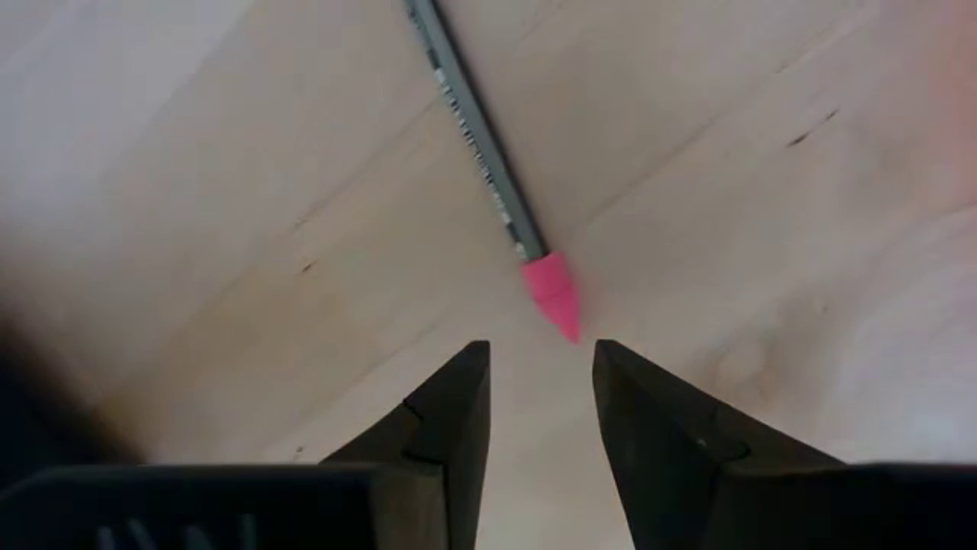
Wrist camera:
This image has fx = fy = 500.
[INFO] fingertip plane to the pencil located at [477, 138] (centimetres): 3.7
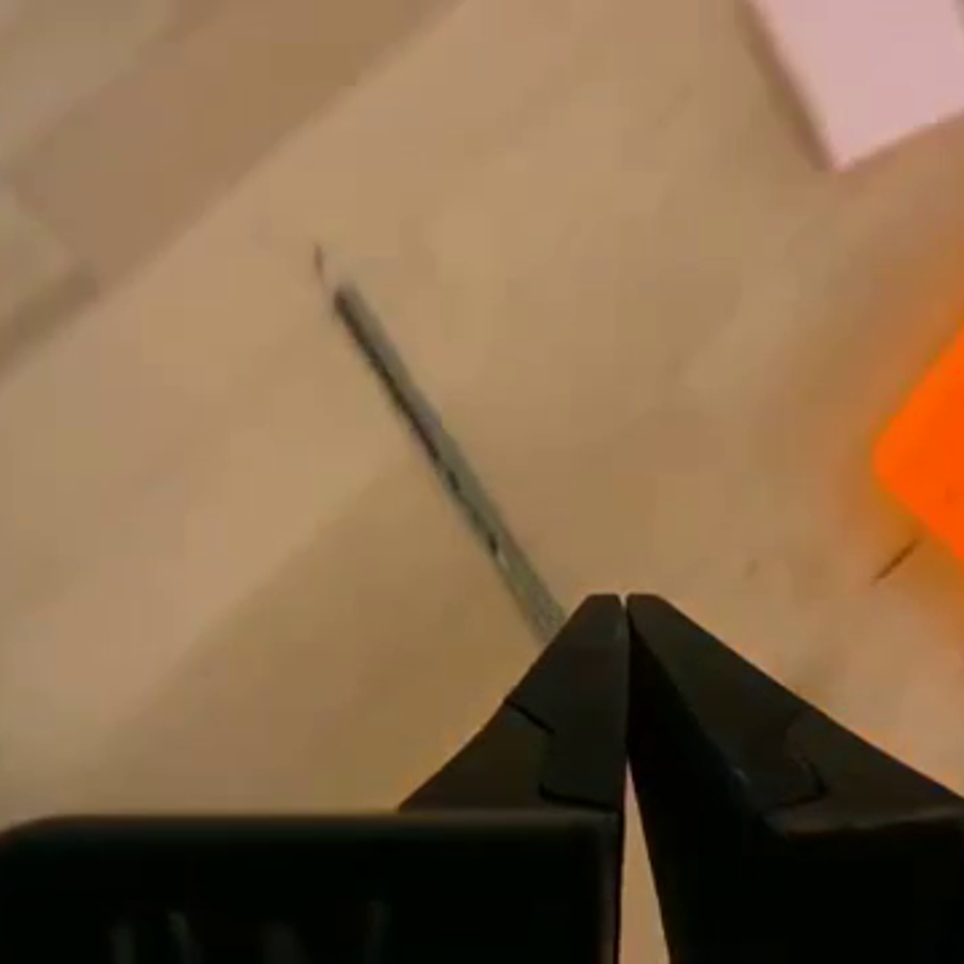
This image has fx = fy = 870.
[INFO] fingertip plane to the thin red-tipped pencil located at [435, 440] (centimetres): 16.5
